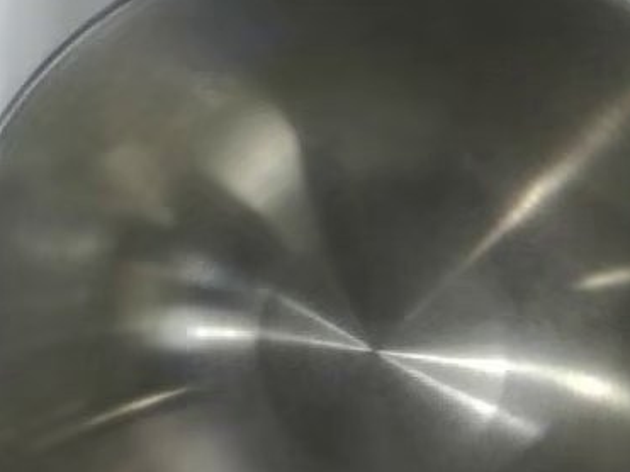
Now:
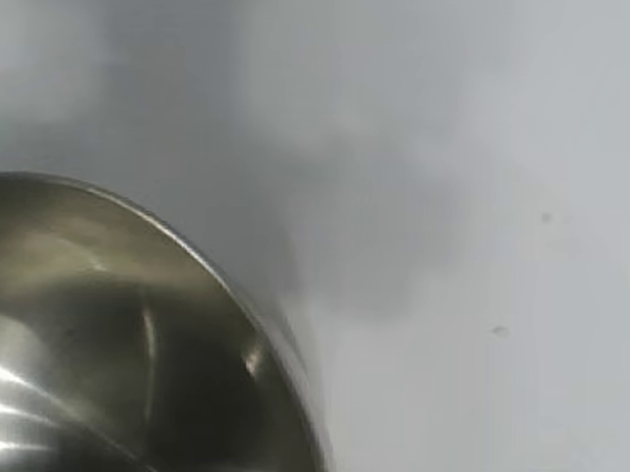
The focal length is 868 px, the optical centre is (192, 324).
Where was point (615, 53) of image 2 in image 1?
out of view
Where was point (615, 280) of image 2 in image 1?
out of view
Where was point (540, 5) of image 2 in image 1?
out of view
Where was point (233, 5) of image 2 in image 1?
out of view
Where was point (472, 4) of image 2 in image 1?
out of view
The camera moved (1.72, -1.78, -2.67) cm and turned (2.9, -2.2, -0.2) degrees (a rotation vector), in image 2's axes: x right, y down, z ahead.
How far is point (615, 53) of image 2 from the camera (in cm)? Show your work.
In image 1: out of view, so can't triangulate
Depth ≈ 24.0 cm
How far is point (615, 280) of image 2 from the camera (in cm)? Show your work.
In image 1: out of view, so can't triangulate
Depth ≈ 23.7 cm
